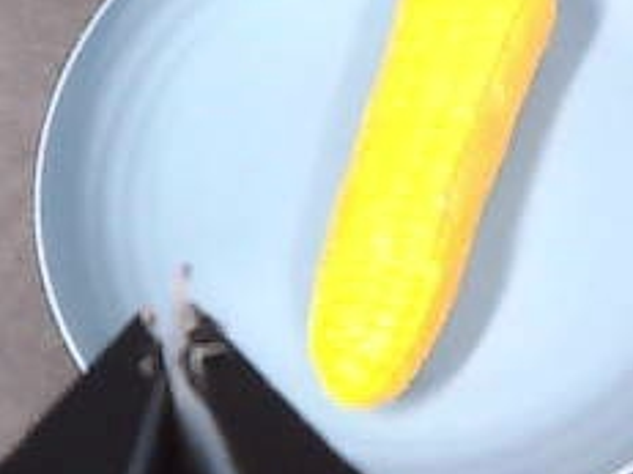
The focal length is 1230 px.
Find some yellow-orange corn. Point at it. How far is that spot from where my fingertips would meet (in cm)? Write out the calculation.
Where the fingertips would meet: at (171, 341), depth ≈ 13.4 cm
Yellow-orange corn: at (475, 9), depth ≈ 32.0 cm
Forward = object depth - fingertip depth = 32.0 - 13.4 = 18.6 cm
Right of the fingertips ≈ 7.8 cm
Down from the fingertips ≈ -5.0 cm
Total distance = sqrt(forward^2 + right^2 + down^2) = sqrt(18.6^2 + 7.8^2 + (-5.0)^2) = 20.8 cm
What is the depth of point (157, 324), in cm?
12.7
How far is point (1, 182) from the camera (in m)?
0.388
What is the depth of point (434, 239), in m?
0.302
